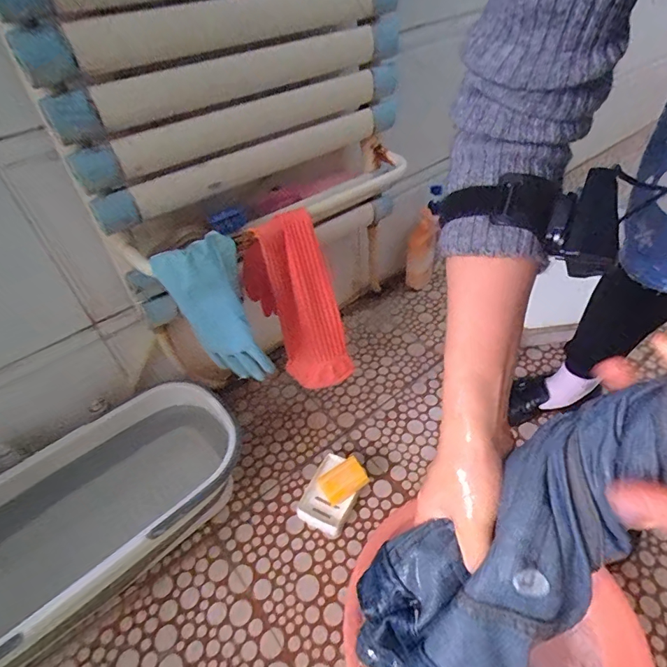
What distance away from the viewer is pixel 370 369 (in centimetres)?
98.3

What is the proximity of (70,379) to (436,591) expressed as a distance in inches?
27.90

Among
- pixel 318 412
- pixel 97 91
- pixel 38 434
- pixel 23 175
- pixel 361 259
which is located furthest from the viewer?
pixel 361 259

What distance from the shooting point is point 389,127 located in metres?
0.774

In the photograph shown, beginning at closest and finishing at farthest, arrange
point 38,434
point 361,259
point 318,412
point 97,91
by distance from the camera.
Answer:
point 97,91 → point 38,434 → point 318,412 → point 361,259

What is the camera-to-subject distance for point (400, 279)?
1220 millimetres

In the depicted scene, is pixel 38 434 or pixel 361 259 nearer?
pixel 38 434

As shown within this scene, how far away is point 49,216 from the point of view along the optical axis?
0.653 metres

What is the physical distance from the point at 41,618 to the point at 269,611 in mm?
301

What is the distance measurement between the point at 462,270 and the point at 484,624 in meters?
0.223

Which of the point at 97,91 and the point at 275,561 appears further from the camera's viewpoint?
the point at 275,561

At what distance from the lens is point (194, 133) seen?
1.735 feet

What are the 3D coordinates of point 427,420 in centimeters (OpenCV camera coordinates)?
(19.5, 18.0, 87.5)

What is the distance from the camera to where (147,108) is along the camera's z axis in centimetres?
50.0

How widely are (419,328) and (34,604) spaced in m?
0.921

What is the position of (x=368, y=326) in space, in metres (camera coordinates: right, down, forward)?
(0.091, -0.019, 1.089)

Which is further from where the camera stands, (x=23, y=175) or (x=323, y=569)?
(x=323, y=569)

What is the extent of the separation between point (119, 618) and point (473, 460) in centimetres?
66.9

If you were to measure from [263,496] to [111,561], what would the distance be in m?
0.275

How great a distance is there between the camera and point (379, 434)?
857mm

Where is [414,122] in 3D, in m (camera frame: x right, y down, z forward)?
(0.153, -0.399, 0.800)

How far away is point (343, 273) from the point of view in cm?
104.5

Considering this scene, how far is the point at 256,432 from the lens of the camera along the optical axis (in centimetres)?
88.3
